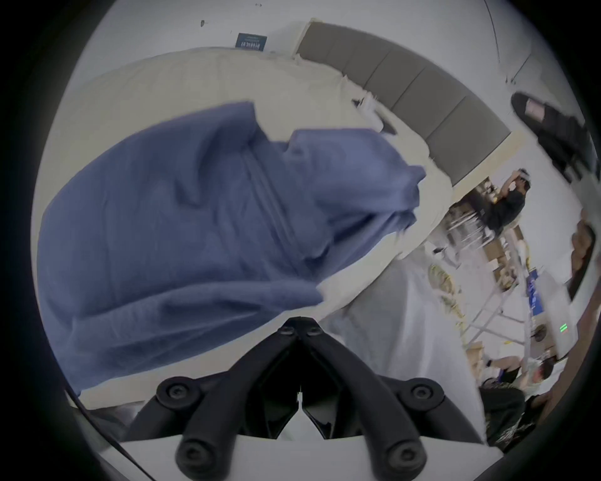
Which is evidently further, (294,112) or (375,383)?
(294,112)

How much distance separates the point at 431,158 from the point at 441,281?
113.0 cm

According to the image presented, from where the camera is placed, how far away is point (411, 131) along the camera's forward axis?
1.357 feet

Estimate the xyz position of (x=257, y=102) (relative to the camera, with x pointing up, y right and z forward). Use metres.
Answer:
(0.220, -0.070, 0.221)

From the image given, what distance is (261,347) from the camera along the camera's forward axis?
73mm

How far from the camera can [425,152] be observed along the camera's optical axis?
393 millimetres

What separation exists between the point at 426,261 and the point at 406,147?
1.010 m

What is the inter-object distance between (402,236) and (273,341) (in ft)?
0.768

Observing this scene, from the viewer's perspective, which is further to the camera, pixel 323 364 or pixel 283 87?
pixel 283 87

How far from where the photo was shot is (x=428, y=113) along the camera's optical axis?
355 mm

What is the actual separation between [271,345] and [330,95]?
1.691 feet

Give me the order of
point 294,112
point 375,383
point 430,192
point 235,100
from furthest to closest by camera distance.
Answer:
point 430,192 → point 294,112 → point 235,100 → point 375,383

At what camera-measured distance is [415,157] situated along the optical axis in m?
0.388

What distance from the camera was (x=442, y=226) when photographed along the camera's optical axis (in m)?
1.437

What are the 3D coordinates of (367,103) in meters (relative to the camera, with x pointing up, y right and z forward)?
(0.363, 0.176, 0.354)

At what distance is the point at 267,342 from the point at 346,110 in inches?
18.58

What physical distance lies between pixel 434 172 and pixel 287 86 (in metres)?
0.434

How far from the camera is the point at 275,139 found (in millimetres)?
195

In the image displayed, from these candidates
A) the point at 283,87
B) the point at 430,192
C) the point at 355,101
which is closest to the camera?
the point at 283,87

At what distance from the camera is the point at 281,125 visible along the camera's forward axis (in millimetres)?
213

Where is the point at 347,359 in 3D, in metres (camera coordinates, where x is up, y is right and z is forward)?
(-0.051, 0.020, 0.063)

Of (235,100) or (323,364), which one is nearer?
(323,364)

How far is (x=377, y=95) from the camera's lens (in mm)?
456
